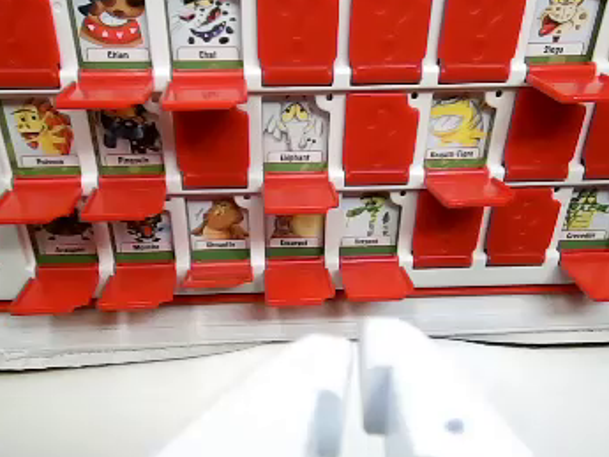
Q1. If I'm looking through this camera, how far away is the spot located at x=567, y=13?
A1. 22.7 centimetres

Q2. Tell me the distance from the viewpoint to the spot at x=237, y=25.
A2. 21.8 centimetres

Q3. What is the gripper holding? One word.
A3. Nothing

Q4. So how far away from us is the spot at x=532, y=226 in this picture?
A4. 26.1 centimetres

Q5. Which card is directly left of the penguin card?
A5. A card with a yellow and orange cartoon character is directly left of the penguin card.

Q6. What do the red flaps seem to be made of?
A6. The red flaps seem to be made of plastic.

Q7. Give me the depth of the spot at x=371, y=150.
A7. 23.7 centimetres

